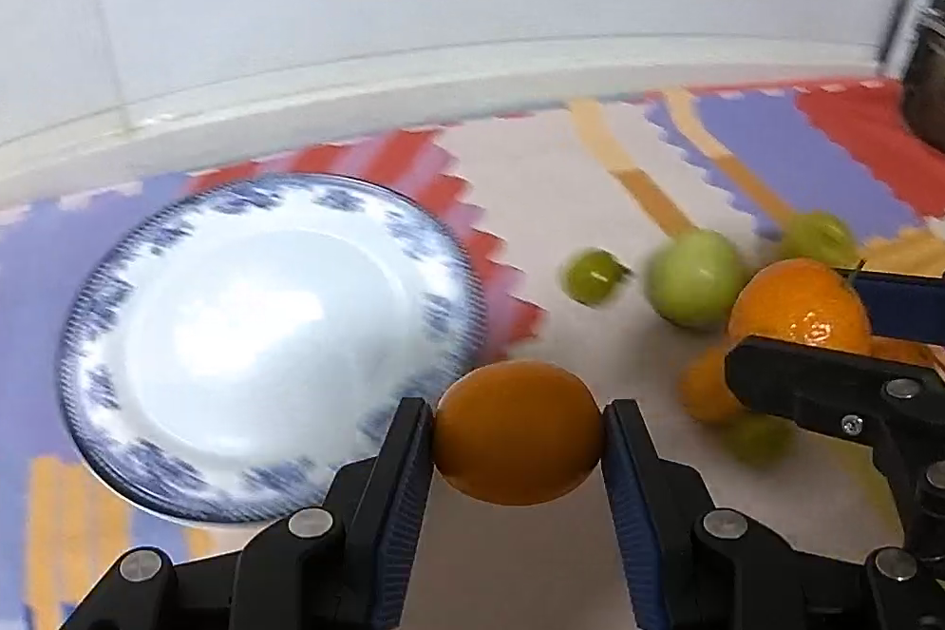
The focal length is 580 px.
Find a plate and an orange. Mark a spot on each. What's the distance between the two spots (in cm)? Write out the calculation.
Plate: at (240, 353), depth ≈ 25.8 cm
Orange: at (520, 426), depth ≈ 11.0 cm
Offset in the image plane ≈ 13.5 cm
Depth offset = 25.8 − 11.0 = 14.8 cm
Distance = √(offset in the image plane² + depth offset²) = √(13.5² + 14.8²) = 20.0 cm
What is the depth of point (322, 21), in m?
0.327
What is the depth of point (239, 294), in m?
0.282
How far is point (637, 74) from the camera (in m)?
0.436
